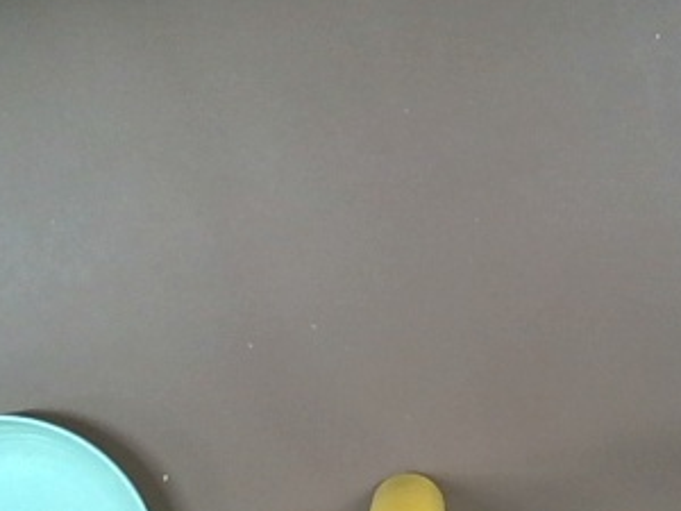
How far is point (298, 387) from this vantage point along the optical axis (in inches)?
22.32

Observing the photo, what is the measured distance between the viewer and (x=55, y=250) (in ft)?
1.912

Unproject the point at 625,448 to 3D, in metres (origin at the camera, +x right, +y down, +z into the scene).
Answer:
(0.182, 0.123, 0.544)

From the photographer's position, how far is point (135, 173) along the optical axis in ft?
1.890

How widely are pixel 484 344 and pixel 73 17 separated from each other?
13.10 inches

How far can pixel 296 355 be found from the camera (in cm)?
56.7

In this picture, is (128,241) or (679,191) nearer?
(679,191)

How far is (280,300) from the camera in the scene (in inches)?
22.32

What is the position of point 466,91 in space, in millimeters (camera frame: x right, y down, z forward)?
(79, -100, 551)

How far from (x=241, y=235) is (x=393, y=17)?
0.543ft

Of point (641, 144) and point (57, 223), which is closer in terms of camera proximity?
point (641, 144)

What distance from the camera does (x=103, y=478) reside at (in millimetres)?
570

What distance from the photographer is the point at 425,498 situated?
50.9 cm

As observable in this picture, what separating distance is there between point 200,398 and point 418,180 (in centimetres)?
19.9

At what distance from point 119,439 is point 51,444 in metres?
0.043

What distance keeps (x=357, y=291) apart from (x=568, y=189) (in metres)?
0.147

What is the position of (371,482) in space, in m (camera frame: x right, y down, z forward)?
(0.020, 0.148, 0.563)

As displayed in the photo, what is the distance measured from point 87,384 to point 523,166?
315mm

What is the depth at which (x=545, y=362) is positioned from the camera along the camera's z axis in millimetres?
549

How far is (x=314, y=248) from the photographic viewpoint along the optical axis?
0.564 metres
